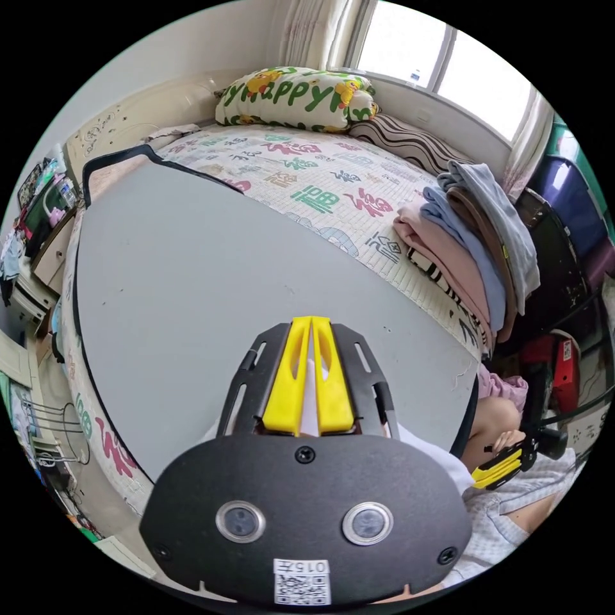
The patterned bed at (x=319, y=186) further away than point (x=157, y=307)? yes
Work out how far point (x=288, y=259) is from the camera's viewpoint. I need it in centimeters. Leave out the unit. 29.5
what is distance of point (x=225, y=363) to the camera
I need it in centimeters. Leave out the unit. 21.4
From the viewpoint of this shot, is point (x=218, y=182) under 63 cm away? yes
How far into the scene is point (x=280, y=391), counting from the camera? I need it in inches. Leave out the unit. 2.9
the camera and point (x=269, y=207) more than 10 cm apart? yes
